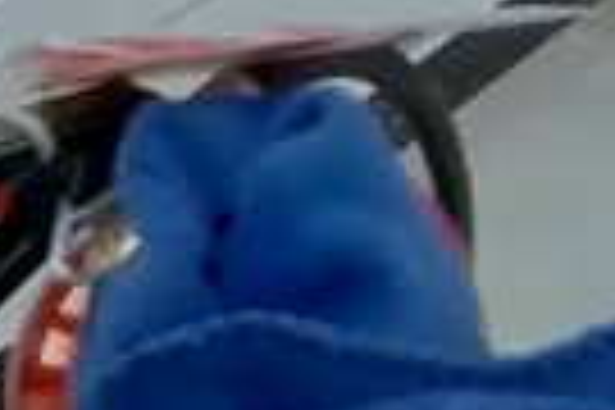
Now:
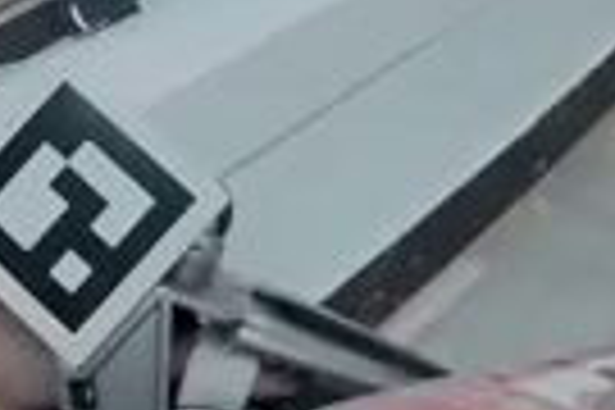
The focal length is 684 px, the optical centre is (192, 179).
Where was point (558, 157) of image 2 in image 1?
out of view
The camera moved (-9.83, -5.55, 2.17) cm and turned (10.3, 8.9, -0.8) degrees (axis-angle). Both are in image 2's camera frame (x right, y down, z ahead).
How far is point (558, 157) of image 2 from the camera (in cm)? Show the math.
Same point in image 1: out of view, so can't triangulate
Estimated depth ≈ 92.4 cm
